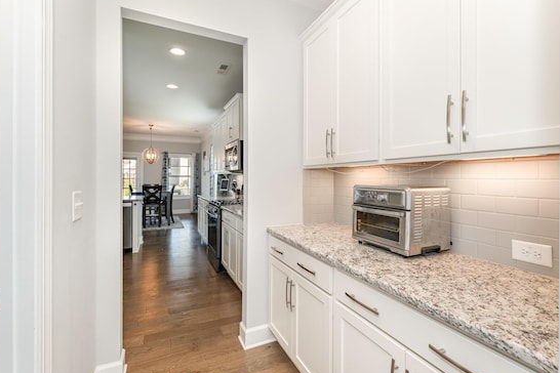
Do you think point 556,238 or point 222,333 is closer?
point 556,238

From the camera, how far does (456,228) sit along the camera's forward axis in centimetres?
142

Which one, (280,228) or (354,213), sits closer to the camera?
(354,213)

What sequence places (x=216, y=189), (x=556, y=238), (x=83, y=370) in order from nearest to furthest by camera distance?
(x=556, y=238) < (x=83, y=370) < (x=216, y=189)

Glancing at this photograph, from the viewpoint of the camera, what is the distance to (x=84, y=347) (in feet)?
4.68

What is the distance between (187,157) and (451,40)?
8.87m

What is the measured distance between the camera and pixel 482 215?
130 centimetres

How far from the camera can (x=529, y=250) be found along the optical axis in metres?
1.13

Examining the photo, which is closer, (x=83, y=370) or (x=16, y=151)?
(x=16, y=151)

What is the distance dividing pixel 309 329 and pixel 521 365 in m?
1.06

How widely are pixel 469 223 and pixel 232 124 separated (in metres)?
3.22

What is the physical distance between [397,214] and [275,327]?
1313 millimetres

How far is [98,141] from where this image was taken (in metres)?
1.61

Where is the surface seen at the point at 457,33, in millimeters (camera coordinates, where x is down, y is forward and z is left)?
(-636, 1060, -735)

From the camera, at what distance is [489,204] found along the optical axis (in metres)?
1.27

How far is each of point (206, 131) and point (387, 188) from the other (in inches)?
272

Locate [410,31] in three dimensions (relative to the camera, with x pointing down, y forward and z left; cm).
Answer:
(-76, 125, -64)

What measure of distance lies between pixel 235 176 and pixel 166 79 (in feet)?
5.83

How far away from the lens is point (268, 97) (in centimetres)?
207

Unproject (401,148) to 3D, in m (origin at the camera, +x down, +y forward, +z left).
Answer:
(-0.20, 1.34, -0.62)

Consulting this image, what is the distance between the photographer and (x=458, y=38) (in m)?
1.06

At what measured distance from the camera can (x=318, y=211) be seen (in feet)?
7.47

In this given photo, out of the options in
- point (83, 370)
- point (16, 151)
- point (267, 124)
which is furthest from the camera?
point (267, 124)
